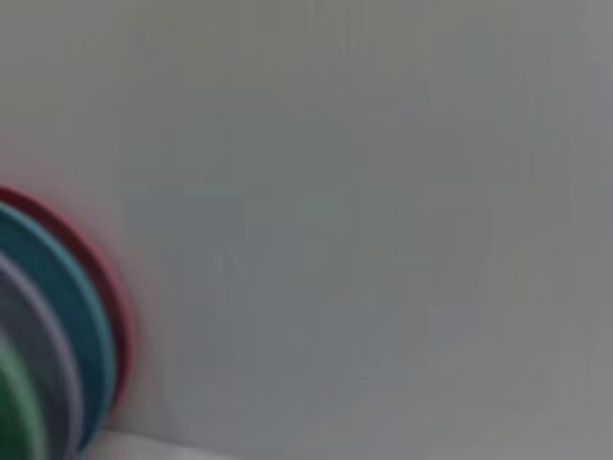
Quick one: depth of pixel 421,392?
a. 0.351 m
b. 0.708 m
a. 0.351 m
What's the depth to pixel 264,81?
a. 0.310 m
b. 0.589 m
a. 0.310 m
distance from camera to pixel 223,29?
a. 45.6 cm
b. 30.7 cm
b. 30.7 cm
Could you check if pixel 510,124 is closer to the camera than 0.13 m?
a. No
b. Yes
a. No
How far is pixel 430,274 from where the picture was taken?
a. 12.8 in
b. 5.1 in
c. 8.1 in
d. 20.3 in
a. 12.8 in
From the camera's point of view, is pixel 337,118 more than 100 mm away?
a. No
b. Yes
b. Yes
